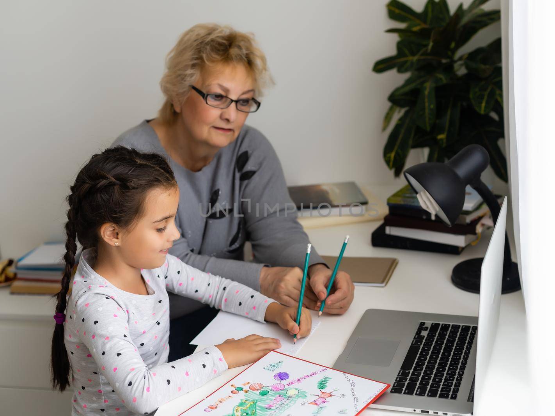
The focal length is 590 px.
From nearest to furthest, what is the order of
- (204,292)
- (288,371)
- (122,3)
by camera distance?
1. (288,371)
2. (204,292)
3. (122,3)

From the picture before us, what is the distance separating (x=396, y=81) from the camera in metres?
2.06

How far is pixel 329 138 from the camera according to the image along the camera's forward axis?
2.17 meters

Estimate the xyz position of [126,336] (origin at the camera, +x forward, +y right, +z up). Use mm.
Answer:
(1039, -264, -225)

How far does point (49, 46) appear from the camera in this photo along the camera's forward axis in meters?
2.06

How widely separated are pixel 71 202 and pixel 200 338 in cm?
37

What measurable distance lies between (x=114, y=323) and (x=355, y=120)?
133 centimetres

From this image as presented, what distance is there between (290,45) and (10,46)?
974mm

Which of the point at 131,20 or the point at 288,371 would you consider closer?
the point at 288,371

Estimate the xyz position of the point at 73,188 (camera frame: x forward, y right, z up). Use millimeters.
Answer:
(1148, -393, 38)

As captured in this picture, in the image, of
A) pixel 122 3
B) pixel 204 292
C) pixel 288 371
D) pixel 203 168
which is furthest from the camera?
pixel 122 3

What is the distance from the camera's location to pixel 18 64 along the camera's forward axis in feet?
6.84

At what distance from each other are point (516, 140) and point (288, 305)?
603 mm

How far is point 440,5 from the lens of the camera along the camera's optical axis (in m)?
1.87

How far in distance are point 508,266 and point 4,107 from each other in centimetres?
177

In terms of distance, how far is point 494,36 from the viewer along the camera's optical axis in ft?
6.36

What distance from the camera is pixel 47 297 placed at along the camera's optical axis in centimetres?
192

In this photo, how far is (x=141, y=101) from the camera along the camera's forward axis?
7.01 feet

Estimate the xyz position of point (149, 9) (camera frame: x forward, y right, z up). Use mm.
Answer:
(2043, -441, 683)

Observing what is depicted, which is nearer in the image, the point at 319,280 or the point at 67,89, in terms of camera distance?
the point at 319,280

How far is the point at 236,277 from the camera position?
146cm

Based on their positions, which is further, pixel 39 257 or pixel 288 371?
pixel 39 257

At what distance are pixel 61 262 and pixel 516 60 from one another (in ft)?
4.55
